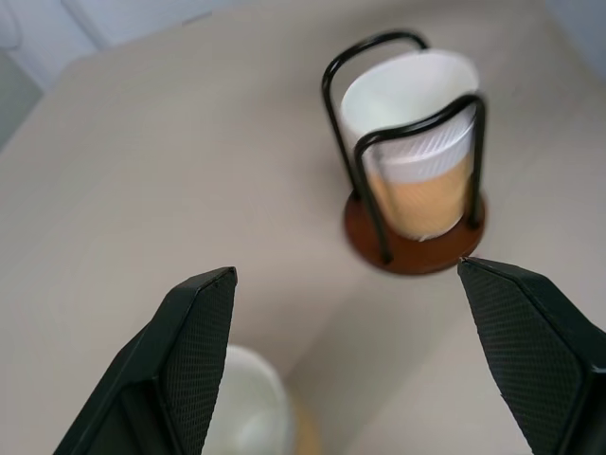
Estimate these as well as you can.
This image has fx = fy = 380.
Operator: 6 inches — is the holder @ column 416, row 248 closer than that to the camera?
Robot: no
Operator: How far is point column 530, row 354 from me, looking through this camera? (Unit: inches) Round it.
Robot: about 3 inches
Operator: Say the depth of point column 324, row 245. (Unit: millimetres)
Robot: about 293 millimetres
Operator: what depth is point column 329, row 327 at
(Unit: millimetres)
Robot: about 256 millimetres
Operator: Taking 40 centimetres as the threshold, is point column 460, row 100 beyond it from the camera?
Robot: no
